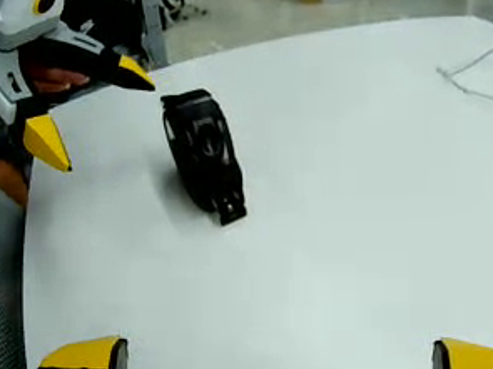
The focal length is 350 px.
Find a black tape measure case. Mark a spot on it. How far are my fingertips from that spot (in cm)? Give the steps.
Where the fingertips would meet: pixel (290, 327), depth ≈ 12.5 cm
Black tape measure case: pixel (196, 126), depth ≈ 27.8 cm
Forward = object depth - fingertip depth = 27.8 - 12.5 = 15.3 cm
Right of the fingertips ≈ -7.1 cm
Down from the fingertips ≈ -9.4 cm
Straight-line distance = sqrt(forward^2 + right^2 + down^2) = sqrt(15.3^2 + (-7.1)^2 + (-9.4)^2) = 19.3 cm
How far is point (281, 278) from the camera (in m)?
0.230
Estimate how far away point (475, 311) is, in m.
0.192
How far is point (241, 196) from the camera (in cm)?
29.6
